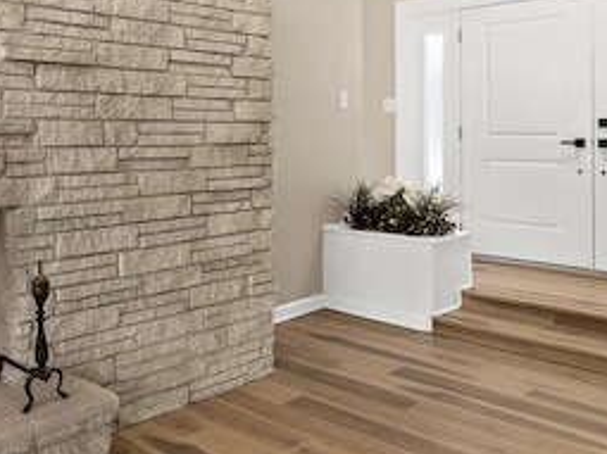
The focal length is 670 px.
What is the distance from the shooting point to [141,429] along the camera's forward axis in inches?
106

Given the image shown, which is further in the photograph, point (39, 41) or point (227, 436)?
point (227, 436)

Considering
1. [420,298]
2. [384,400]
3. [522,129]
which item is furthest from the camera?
[522,129]

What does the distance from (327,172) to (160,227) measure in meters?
2.08

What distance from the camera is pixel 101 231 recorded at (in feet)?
8.07

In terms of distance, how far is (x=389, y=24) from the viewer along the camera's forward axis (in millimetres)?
5866

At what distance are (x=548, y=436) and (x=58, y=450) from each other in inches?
75.0

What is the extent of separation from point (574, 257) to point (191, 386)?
132 inches

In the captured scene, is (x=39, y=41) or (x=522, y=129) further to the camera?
(x=522, y=129)

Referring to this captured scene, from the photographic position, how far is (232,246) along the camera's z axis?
122 inches

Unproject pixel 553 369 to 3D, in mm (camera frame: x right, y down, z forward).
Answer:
(1164, 671, 3897)

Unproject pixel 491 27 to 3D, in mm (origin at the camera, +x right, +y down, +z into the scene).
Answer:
(1347, -1532, 5395)

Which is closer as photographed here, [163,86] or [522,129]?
[163,86]

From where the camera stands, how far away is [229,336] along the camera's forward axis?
314 cm

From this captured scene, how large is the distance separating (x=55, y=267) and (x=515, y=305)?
9.63 feet

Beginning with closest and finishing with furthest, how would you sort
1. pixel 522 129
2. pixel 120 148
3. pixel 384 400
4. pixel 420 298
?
1. pixel 120 148
2. pixel 384 400
3. pixel 420 298
4. pixel 522 129

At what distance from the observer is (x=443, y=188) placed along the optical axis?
19.0 ft

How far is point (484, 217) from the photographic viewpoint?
5.67 meters

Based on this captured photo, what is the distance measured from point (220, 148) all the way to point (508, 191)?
3141 mm

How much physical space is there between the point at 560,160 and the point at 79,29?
13.0ft

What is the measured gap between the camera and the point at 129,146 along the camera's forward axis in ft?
8.31

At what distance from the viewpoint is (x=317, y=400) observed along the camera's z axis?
3.16m

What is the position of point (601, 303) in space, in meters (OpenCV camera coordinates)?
(1.60, 0.38, 4.45)
